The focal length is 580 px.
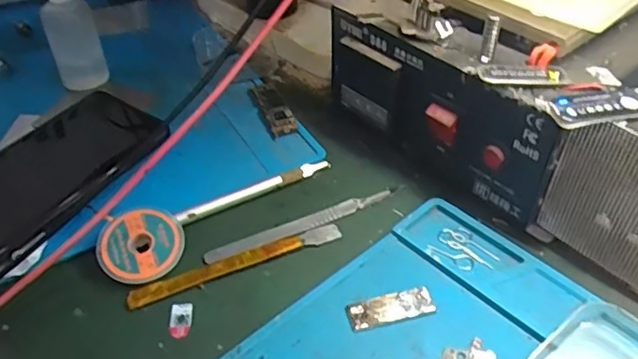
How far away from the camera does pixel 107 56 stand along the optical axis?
16.66 inches

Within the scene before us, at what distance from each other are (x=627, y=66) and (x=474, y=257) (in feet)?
0.416

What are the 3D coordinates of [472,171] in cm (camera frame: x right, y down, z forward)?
(8.7, -0.4, 32.8)

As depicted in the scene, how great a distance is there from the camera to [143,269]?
0.307 metres

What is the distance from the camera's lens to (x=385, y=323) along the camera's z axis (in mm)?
286

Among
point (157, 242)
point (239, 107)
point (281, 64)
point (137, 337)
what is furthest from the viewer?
point (281, 64)

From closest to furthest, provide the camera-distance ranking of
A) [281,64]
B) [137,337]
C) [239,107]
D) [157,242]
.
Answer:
[137,337] < [157,242] < [239,107] < [281,64]

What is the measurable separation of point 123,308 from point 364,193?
6.08 inches

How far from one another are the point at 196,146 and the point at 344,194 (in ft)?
0.370

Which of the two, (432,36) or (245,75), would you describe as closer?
(432,36)

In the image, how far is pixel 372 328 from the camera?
11.19 inches

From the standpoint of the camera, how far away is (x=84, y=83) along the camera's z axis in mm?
424

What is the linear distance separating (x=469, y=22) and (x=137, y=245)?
222 mm

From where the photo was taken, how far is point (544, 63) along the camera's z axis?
0.297m

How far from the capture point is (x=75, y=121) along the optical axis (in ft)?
1.255

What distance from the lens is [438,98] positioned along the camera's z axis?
322 mm

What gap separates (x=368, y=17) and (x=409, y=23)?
25 millimetres

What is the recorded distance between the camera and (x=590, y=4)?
313mm

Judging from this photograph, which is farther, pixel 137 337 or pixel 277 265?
pixel 277 265

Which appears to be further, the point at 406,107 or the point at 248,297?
the point at 406,107

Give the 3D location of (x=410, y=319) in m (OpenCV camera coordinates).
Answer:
(0.045, 0.069, 0.287)

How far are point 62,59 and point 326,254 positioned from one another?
0.238 metres

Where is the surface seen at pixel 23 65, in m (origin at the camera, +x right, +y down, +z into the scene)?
(-0.233, -0.090, 0.459)
